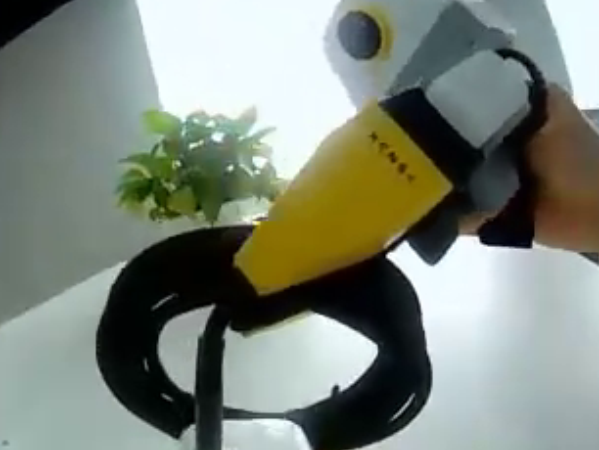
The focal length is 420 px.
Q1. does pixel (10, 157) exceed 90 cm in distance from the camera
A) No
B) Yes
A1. B

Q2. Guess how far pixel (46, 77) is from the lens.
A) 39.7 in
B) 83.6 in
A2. B

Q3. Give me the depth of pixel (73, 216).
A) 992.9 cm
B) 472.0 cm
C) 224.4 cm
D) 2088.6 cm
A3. C

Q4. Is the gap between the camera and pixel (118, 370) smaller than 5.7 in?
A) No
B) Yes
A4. B

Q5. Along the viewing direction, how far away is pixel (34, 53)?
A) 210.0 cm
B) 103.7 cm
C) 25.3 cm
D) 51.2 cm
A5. A

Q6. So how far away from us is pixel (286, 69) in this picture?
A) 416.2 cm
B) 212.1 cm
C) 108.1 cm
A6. B

